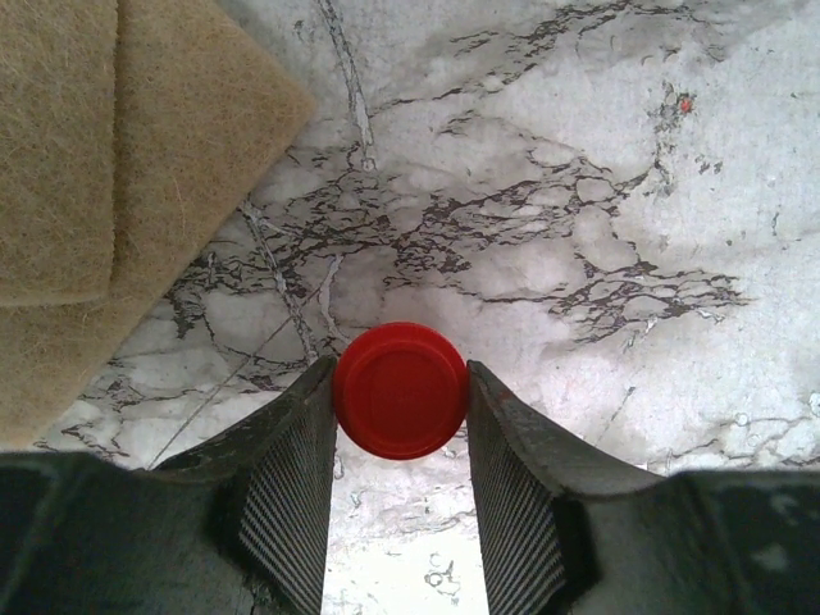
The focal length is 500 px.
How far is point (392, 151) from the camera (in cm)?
16.2
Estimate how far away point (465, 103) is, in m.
0.162
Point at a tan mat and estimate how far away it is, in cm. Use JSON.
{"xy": [115, 168], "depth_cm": 14.7}
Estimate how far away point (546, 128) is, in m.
0.163
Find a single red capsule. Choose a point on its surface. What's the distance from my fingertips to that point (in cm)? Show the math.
Where the fingertips would meet: at (388, 370), depth ≈ 15.0 cm
Single red capsule: at (399, 397), depth ≈ 12.9 cm
Ahead = object depth - fingertip depth = 12.9 - 15.0 = -2.1 cm
Right of the fingertips ≈ 0.4 cm
Down from the fingertips ≈ 0.5 cm
Total distance = √(ahead² + right² + down²) = √((-2.1)² + 0.4² + 0.5²) = 2.2 cm
